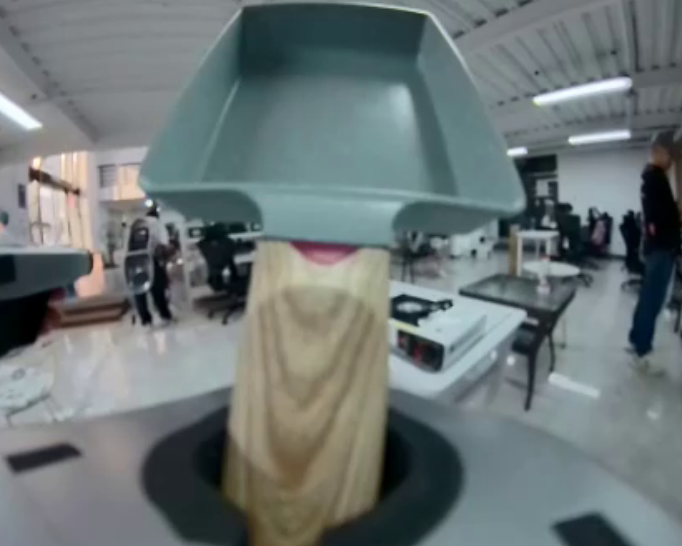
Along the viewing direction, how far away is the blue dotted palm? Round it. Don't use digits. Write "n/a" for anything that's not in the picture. n/a
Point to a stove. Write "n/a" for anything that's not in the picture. (443, 327)
